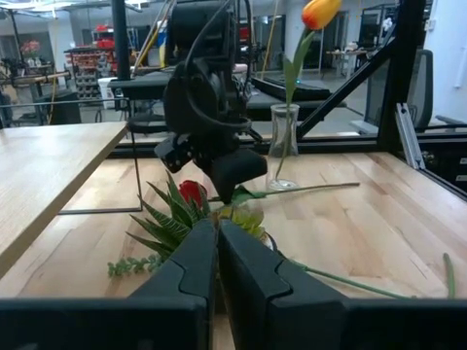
> Laying a cloth over one half of the frame, right or left, which half leaves the green leaf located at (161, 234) uncovered?
Right.
> Should a centred tool travel away from or towards the left side of the frame to grab the green leaf?
Towards.
